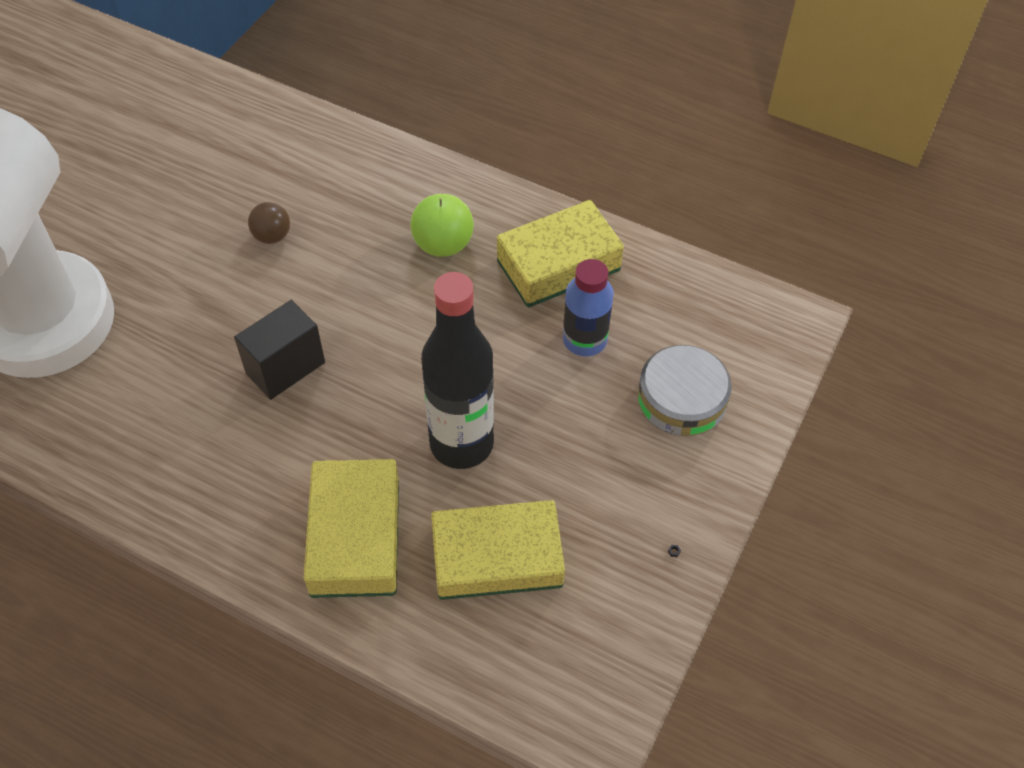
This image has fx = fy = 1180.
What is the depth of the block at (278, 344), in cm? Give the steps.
Actual span ≈ 7.0 cm
Endpoints: (261, 319), (300, 378)
Apparent span = √((300 - 261)² + (378 - 319)²) = 71 px
Depth = focal length · actual span / apparent span = 1180 · 7.0 / 71 = 116.3 cm
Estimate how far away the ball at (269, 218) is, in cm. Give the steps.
Actual span ≈ 4.1 cm
Endpoints: (269, 202), (269, 243)
Apparent span = 243 - 202 = 41 px
Depth = focal length · actual span / apparent span = 1180 · 4.1 / 41 = 118.0 cm
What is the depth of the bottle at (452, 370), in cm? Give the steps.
Actual span ≈ 5.8 cm
Endpoints: (422, 371), (492, 369)
Apparent span = √((492 - 422)² + (371 - 369)²) = 70 px
Depth = focal length · actual span / apparent span = 1180 · 5.8 / 70 = 97.8 cm
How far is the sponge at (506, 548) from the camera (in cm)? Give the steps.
Actual span ≈ 10.7 cm
Endpoints: (435, 555), (560, 543)
Apparent span = √((560 - 435)² + (555 - 543)²) = 126 px
Depth = focal length · actual span / apparent span = 1180 · 10.7 / 126 = 100.2 cm
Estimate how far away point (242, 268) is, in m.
1.209
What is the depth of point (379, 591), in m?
1.003
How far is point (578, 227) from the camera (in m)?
1.191
